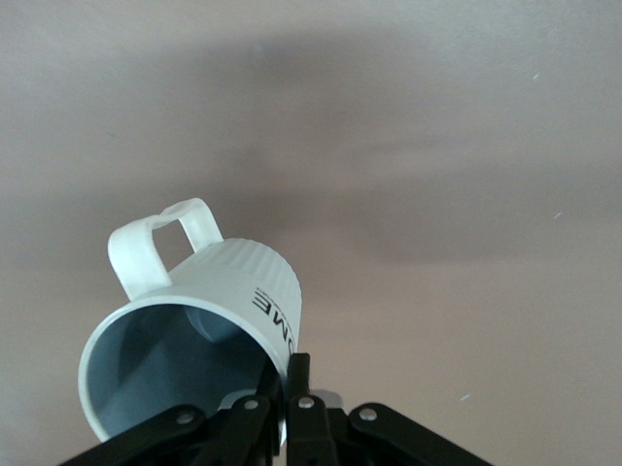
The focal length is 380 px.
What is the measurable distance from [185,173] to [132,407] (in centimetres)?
22.0

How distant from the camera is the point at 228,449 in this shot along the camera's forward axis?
89 millimetres

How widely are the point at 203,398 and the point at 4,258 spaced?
377 mm

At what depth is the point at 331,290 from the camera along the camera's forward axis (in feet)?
1.223

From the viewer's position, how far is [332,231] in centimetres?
34.1

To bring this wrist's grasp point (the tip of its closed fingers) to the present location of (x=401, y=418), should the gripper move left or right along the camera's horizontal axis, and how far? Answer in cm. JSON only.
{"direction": "right", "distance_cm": 3.6}

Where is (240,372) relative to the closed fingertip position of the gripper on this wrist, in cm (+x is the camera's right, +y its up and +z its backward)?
(-3.1, -1.9, -5.0)

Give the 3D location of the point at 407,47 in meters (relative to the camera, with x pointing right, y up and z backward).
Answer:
(0.066, 0.132, -0.262)

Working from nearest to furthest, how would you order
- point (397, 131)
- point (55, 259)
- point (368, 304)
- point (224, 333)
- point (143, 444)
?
point (143, 444), point (224, 333), point (397, 131), point (368, 304), point (55, 259)

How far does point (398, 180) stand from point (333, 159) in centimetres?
5.6

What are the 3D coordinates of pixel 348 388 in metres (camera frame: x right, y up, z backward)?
(0.041, -0.180, -0.436)

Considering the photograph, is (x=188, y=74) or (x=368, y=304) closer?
(x=188, y=74)

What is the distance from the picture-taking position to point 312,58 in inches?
10.85

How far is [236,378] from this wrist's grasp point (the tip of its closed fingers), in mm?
61

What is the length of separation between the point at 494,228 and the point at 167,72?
29.6cm

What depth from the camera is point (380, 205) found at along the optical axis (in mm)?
322

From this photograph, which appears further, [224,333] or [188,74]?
[188,74]

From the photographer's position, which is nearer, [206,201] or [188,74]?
[188,74]

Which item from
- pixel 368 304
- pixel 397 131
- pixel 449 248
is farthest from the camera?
pixel 368 304

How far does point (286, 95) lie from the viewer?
0.291 m

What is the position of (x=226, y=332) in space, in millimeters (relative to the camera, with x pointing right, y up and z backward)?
(-52, -59, -224)

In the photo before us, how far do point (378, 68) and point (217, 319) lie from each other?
206 mm

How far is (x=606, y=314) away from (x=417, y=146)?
0.237 metres

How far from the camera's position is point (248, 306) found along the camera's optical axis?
0.146 m

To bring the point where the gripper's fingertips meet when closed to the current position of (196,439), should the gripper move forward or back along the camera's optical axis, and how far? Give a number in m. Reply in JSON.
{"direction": "back", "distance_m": 0.059}

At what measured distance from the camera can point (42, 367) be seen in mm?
508

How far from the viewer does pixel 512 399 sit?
1.327 ft
